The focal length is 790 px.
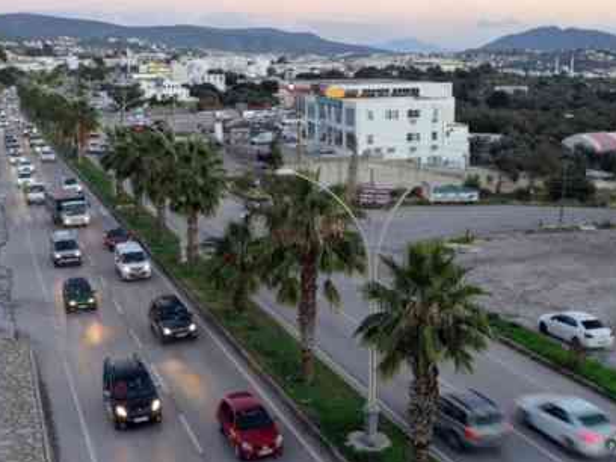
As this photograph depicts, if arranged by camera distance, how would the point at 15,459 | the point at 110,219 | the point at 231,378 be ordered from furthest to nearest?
the point at 110,219 → the point at 231,378 → the point at 15,459

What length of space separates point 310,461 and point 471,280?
22.9 m

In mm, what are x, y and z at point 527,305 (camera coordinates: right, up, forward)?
(10641, -3622, 37877)

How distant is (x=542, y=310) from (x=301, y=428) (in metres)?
17.4

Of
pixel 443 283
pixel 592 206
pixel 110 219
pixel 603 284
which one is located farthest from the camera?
pixel 592 206

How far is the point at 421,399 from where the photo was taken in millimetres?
18575

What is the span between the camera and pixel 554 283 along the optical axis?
1648 inches

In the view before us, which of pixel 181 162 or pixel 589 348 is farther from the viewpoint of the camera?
pixel 181 162

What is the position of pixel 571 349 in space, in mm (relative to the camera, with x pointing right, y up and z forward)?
(9956, -4481, 29437)

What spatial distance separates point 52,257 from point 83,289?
965 cm

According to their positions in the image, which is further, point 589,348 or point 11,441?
point 589,348

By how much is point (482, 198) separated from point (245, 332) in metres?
46.1

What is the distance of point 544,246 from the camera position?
167 feet

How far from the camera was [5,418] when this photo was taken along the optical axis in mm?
24059

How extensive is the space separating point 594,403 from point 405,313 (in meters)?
11.5

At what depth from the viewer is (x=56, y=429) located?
79.3 ft

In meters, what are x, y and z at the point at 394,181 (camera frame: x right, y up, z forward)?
(8.73, 4.92, 79.39)

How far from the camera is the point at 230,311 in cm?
3493

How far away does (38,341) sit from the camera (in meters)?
32.5

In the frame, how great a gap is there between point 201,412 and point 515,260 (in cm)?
2749

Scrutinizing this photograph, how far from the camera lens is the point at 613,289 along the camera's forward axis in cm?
4040

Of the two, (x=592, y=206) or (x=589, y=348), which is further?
(x=592, y=206)

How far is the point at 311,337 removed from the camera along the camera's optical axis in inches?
1044
